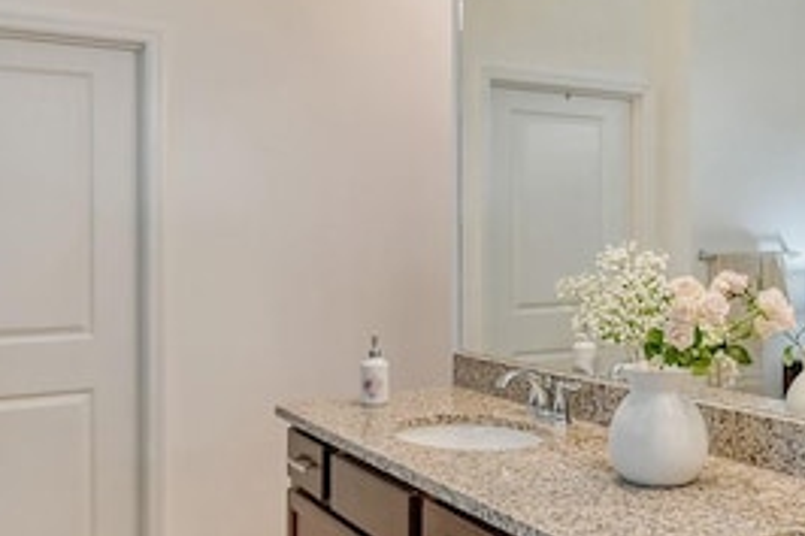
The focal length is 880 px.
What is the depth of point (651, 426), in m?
1.549
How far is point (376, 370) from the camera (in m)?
2.320
